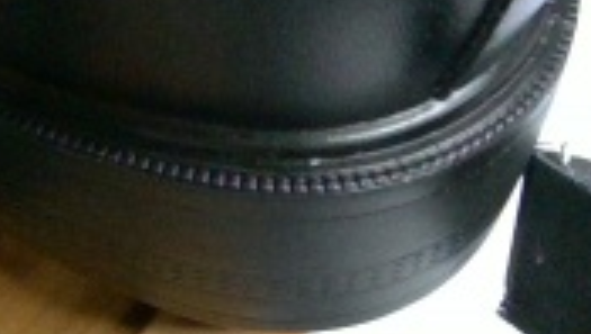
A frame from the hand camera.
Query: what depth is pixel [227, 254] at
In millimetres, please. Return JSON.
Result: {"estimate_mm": 77}
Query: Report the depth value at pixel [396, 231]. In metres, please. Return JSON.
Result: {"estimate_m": 0.078}
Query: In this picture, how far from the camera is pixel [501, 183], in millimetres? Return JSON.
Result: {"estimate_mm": 86}
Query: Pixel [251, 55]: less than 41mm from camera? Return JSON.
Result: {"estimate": false}
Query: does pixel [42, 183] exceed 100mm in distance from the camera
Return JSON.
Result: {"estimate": false}
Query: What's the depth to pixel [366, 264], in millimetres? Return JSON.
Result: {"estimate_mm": 80}
